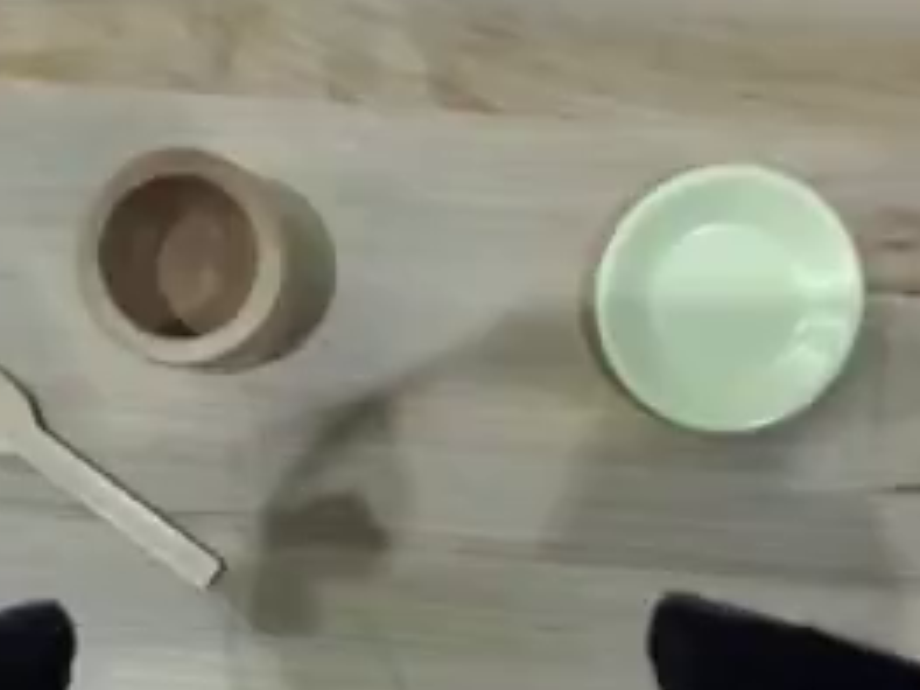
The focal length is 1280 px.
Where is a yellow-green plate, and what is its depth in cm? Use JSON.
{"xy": [729, 281], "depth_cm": 39.2}
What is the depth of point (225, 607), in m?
0.42
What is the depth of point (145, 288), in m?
0.38
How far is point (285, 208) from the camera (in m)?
0.36
